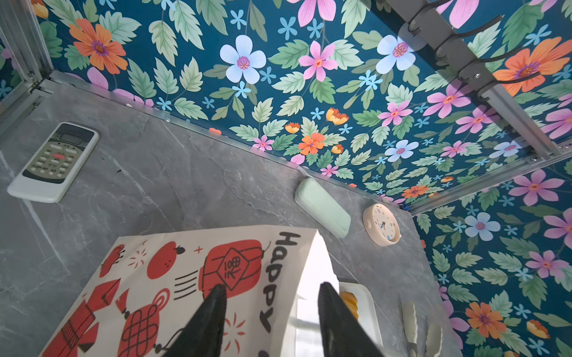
**For someone facing the lens head-on, which arm, left or right, could reach the beige clock without crossing their body?**
left

**Would the beige clock be cut away before the middle if you cropped the photo bit by bit from its right side?**
yes

